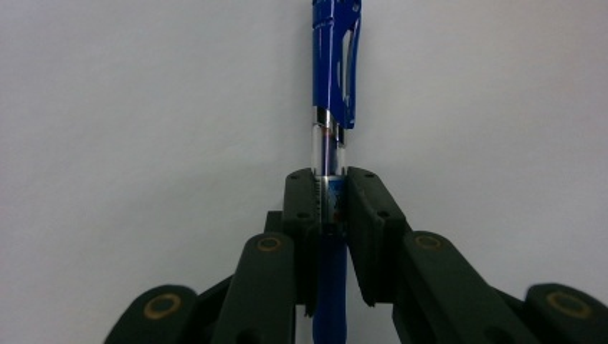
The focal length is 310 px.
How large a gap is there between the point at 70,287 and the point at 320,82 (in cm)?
11.7

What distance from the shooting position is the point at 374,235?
7.0 cm

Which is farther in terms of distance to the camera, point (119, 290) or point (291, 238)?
point (119, 290)

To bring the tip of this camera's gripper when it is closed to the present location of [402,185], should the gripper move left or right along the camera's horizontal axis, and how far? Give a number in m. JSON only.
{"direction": "right", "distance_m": 0.029}

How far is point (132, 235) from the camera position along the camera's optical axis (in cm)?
11.6

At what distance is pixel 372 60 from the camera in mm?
122

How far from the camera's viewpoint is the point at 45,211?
0.114 metres

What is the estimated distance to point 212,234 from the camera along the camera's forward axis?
0.387 ft

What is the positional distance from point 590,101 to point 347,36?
0.376 ft

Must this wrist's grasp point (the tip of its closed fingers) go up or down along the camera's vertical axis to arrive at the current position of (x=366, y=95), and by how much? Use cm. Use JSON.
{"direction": "up", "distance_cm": 3.8}

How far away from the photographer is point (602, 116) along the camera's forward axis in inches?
5.06

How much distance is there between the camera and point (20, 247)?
0.113 metres

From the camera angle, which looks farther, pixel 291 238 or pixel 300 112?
pixel 300 112

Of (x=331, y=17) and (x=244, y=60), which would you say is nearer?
(x=331, y=17)

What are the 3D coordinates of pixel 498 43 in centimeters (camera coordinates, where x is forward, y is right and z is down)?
(12.5, 7.9, -5.2)

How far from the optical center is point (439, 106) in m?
0.124

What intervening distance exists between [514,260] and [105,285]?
0.527 feet

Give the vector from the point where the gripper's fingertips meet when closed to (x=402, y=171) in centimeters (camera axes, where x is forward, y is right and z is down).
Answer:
(0.9, 2.9, -0.8)

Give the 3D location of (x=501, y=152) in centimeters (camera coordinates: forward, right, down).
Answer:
(12.6, 8.0, -0.8)

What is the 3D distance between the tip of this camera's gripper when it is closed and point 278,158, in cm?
2.4

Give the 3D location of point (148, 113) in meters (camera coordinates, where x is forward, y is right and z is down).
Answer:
(0.116, -0.058, -0.022)

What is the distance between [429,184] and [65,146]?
13.9 centimetres

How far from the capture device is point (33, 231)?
0.113 meters

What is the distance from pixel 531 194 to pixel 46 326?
19.4cm

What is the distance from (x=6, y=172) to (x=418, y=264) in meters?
0.142
